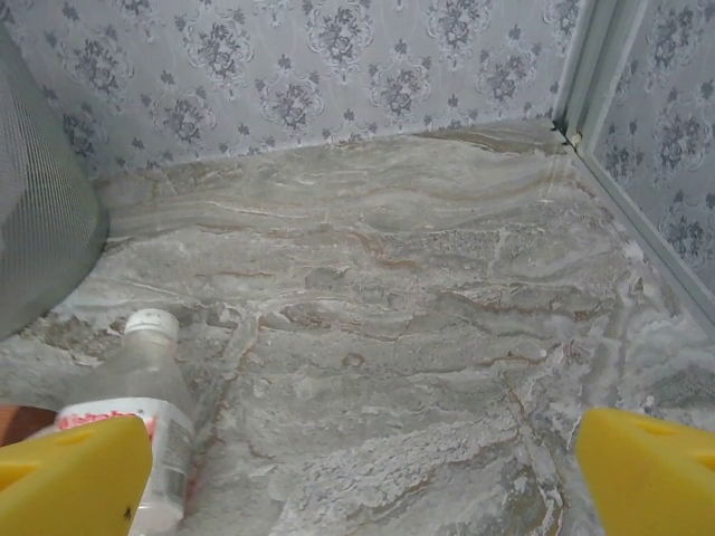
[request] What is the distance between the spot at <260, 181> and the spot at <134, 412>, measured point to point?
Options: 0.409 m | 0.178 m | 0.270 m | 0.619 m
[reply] 0.270 m
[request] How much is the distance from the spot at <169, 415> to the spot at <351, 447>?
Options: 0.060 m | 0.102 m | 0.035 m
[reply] 0.102 m
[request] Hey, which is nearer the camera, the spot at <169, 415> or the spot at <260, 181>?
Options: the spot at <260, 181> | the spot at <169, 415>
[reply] the spot at <169, 415>
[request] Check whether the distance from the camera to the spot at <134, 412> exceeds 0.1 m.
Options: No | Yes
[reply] Yes
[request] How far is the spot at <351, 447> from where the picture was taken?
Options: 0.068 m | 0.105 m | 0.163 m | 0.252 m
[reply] 0.252 m
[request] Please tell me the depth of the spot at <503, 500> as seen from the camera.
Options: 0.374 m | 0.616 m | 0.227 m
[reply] 0.227 m
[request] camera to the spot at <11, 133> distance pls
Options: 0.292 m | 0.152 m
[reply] 0.292 m
